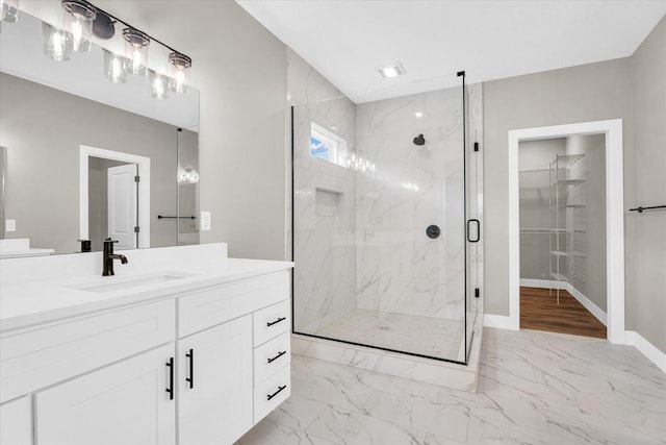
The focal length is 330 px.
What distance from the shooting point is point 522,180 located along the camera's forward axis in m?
5.69

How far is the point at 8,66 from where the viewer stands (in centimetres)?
125

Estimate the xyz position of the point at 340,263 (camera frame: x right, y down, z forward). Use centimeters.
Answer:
(7, 36, 293)

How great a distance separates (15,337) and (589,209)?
5400 millimetres

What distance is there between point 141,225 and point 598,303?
4735mm

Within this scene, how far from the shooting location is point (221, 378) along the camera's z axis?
1.36 m

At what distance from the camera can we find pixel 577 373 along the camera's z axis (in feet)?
7.72

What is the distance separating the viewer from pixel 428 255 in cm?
287

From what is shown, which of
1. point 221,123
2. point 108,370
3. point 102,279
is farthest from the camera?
point 221,123

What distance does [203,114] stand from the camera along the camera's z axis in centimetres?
209

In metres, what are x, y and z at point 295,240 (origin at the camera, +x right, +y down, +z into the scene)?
(-0.32, 0.15, 2.80)

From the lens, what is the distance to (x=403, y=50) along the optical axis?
2.85m

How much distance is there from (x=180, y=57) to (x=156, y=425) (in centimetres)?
181

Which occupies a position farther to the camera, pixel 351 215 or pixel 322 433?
pixel 351 215

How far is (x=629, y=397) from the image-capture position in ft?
6.63

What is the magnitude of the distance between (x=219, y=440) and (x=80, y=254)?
0.96 meters

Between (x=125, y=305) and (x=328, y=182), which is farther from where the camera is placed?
(x=328, y=182)

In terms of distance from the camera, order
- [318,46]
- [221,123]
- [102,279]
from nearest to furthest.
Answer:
[102,279]
[221,123]
[318,46]

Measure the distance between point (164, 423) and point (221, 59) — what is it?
80.7 inches

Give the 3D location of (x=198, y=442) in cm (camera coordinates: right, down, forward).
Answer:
(-51, 82, 125)

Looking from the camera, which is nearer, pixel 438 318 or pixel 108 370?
pixel 108 370

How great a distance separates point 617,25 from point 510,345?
2.64 metres

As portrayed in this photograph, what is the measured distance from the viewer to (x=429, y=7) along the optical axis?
2287 millimetres
